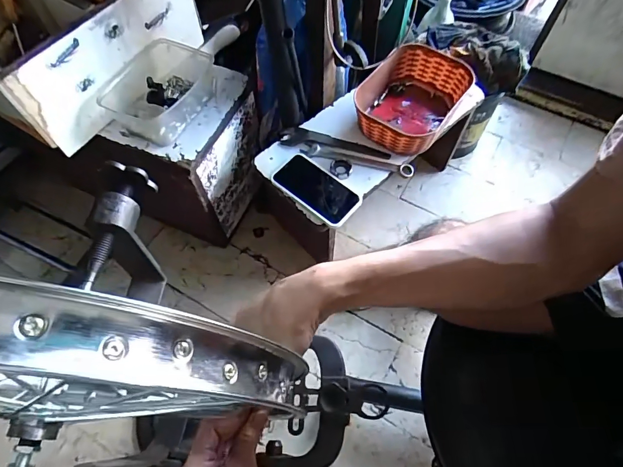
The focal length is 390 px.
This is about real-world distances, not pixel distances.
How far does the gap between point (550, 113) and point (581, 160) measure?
159 mm

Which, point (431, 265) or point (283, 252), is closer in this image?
point (431, 265)

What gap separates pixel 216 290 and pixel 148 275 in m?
0.362

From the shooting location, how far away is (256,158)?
0.715 m

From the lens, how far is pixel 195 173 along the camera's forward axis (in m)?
0.652

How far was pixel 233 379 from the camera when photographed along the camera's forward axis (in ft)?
0.756

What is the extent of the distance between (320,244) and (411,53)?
1.400ft

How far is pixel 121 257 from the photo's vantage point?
47.0 cm

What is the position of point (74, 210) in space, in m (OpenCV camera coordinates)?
(-0.577, -0.056, 0.955)

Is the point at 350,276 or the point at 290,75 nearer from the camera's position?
the point at 350,276

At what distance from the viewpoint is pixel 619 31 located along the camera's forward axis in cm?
87.0

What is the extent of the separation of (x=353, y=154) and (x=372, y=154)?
0.115 ft

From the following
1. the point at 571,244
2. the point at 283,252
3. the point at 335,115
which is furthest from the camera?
the point at 283,252

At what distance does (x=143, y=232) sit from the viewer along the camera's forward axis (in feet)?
2.845

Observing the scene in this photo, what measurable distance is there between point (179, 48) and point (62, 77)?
0.190 metres

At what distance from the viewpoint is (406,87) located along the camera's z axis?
778 mm

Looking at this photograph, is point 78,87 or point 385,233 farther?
point 385,233

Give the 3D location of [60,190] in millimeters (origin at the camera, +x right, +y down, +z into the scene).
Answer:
(-611, -105, 956)

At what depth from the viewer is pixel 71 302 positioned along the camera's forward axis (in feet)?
0.595

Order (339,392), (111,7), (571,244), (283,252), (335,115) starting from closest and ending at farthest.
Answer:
(571,244) < (339,392) < (111,7) < (335,115) < (283,252)

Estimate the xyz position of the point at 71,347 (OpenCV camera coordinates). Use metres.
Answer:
(-0.108, 0.051, 0.177)

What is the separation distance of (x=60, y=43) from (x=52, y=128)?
124 millimetres

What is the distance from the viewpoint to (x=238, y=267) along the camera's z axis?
0.873 metres
